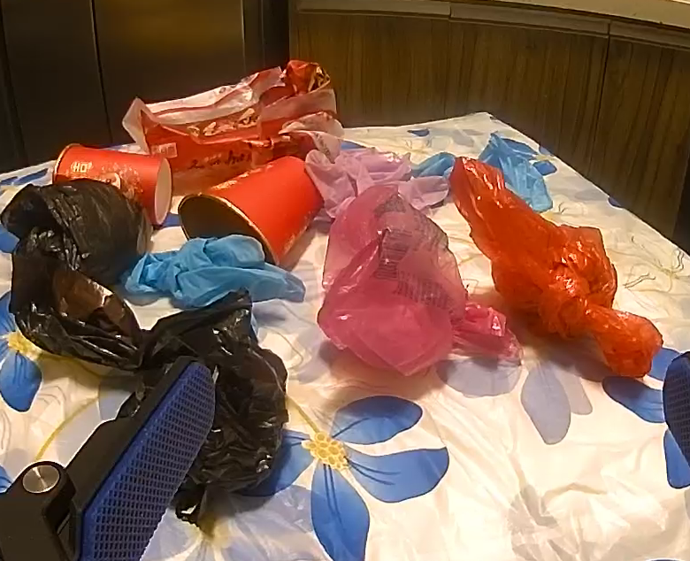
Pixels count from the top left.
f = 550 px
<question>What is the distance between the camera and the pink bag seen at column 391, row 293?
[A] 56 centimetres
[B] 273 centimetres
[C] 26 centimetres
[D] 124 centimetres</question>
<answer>C</answer>
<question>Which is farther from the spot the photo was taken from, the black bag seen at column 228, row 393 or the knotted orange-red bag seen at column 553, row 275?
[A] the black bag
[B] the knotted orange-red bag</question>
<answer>B</answer>
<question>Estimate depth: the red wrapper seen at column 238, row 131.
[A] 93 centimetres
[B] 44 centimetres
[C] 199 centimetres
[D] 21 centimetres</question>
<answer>B</answer>
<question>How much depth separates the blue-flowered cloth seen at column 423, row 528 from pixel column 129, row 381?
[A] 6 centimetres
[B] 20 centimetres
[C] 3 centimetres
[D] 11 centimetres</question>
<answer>A</answer>
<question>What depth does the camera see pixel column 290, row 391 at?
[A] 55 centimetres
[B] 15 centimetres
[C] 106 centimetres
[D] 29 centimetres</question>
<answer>D</answer>
